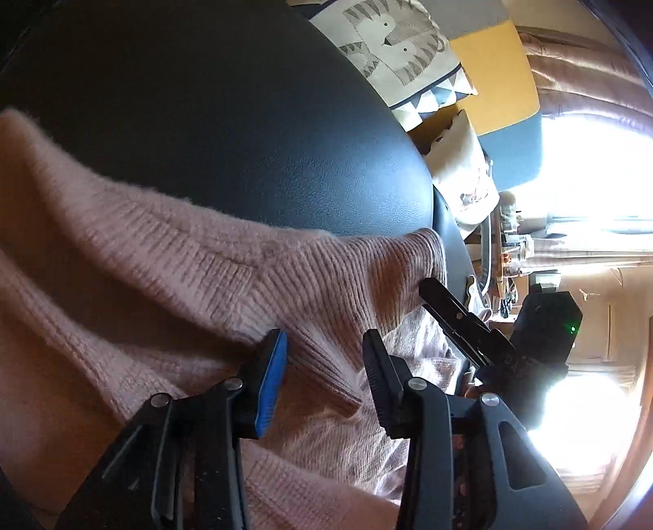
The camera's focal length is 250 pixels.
the depth at the spot at (310, 302) (mm)? Reply in plain English.
That's 132 millimetres.
Does the gap between the lens and the spot at (198, 301) exceed 48 millimetres?
Yes
I want to know how far the spot at (501, 256) is from the spot at (256, 416). Measure in mm. Reply in plain English.
About 1476 millimetres.
What's the distance from my viewpoint to the spot at (501, 256) (mm)? Reply in plain English.
I'd estimate 1131 millimetres.
Give me the depth of the spot at (191, 252). Measure in mm. Reply in plain English.
It's 97 millimetres away.
What's the distance to the spot at (316, 332) from the camera position (mm)? Reply in plain English.
The depth is 134 millimetres.
Which one is closer up, the spot at (256, 416) or the spot at (361, 327)? Reply in plain English.
The spot at (256, 416).
I'm wondering how far the spot at (361, 327) is from the spot at (316, 332). Measure in mm. Reply in plain English.
33 millimetres
